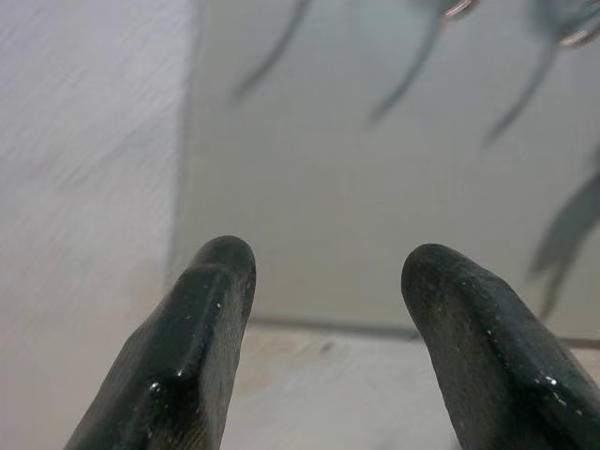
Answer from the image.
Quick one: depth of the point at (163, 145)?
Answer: 6.8 in
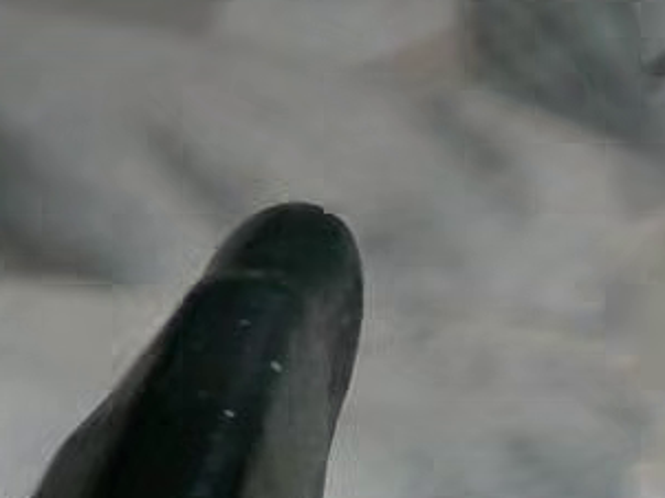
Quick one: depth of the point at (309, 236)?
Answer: 3.7 in
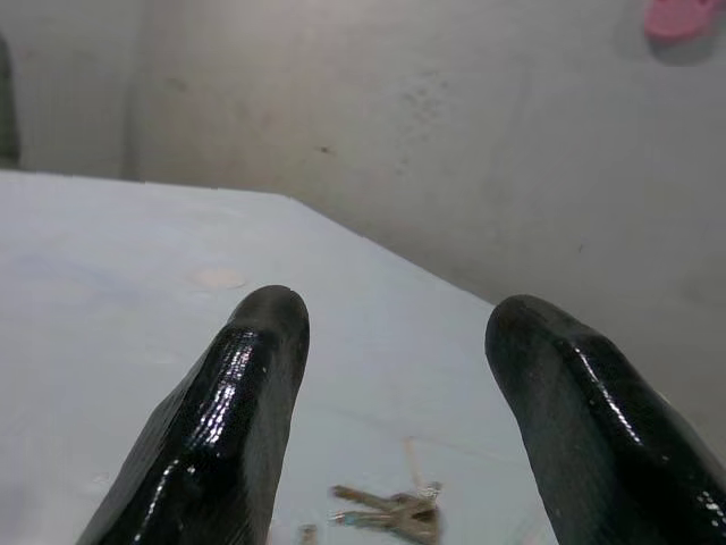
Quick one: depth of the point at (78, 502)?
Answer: 8.7 in
